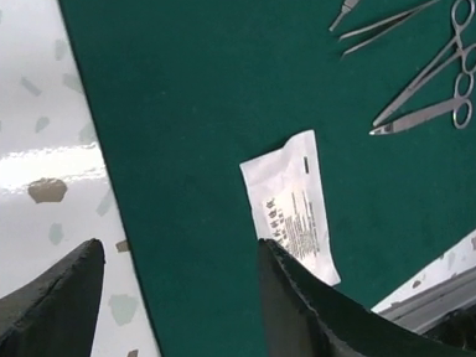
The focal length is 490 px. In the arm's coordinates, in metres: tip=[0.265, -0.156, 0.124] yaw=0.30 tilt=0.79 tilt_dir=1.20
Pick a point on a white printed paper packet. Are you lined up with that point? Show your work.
White printed paper packet: pixel (283, 179)
Spot straight below the gripper: (67, 164)
Error right in the picture ~ 0.141 m
Error up in the picture ~ -0.029 m
Picture right, in the arm's axes = (cos(yaw), sin(yaw)) = (cos(0.30), sin(0.30)) = (0.955, 0.296)
Picture up, in the arm's axes = (-sin(yaw), cos(yaw)) = (-0.296, 0.955)
Move = error right * picture right + error up * picture up = 0.141 * (0.955, 0.296) + (-0.029) * (-0.296, 0.955) = (0.143, 0.014) m
Goal = tip + move = (0.265, -0.156) + (0.143, 0.014) = (0.408, -0.142) m
Distance to move = sqrt(0.143**2 + 0.014**2) = 0.144 m
Lined up (within 0.02 m)? 0.144 >= 0.02, so no
